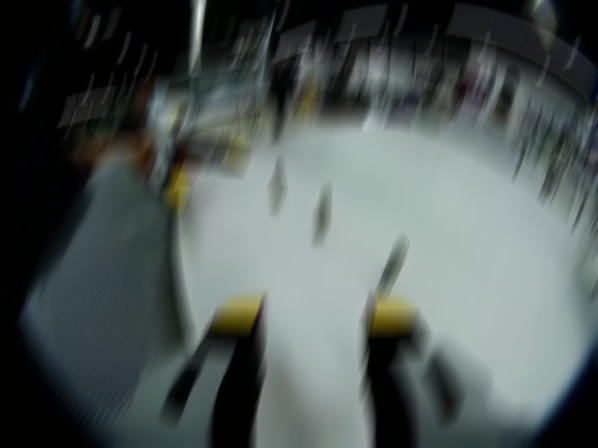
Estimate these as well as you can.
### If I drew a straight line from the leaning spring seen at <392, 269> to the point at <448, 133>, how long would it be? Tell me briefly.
Straight line: 41.5 inches.

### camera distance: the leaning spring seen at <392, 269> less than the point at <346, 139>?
Yep.

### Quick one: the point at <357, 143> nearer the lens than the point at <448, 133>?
Yep.

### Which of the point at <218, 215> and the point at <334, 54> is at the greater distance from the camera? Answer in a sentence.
The farther one is the point at <334, 54>.

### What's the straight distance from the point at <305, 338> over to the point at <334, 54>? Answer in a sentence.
That's roughly 266.5 inches.

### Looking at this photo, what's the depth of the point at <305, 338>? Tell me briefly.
6.4 inches from the camera.

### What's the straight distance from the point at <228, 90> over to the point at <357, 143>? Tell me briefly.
roughly 197.0 inches

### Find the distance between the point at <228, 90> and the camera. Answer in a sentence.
That's 153.7 inches.

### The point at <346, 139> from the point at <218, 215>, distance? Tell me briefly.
About 18.5 inches apart.

